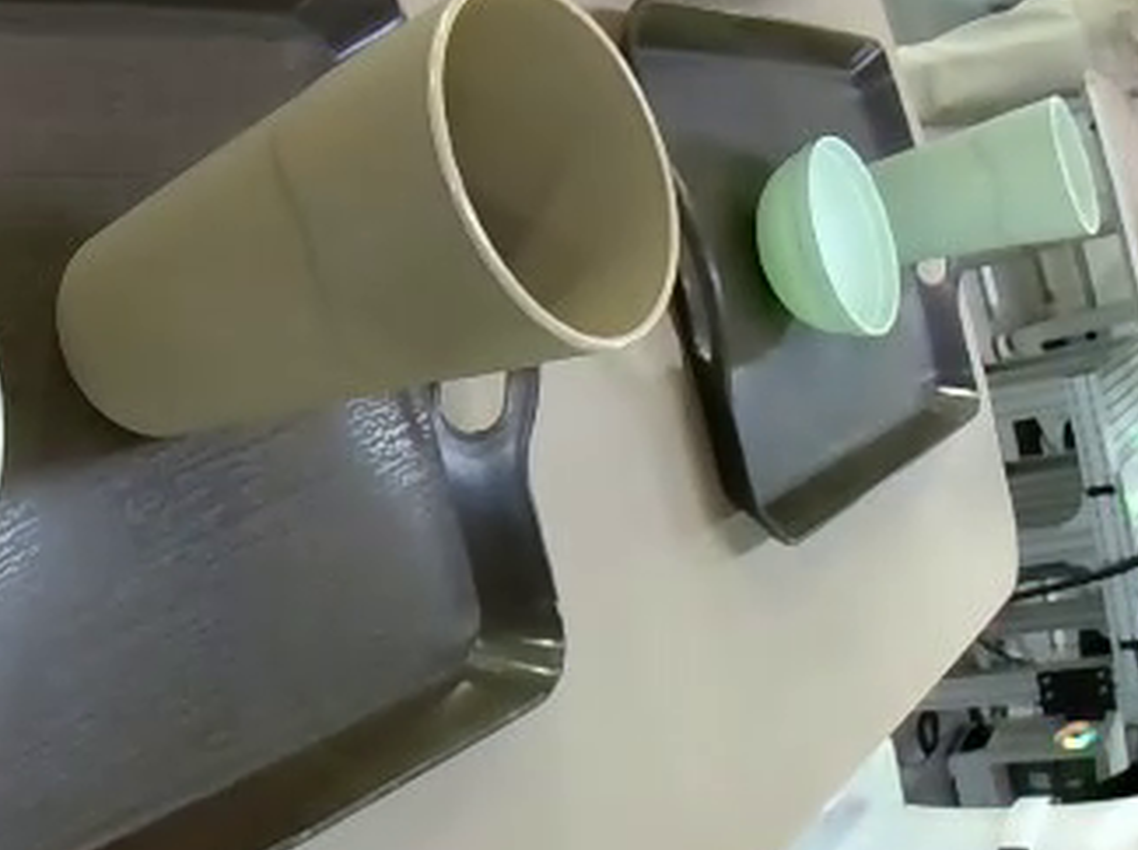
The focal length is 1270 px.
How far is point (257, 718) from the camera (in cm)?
43.3
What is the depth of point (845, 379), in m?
0.816
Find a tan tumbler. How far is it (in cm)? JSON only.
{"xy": [453, 211], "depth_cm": 26.0}
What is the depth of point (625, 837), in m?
0.636
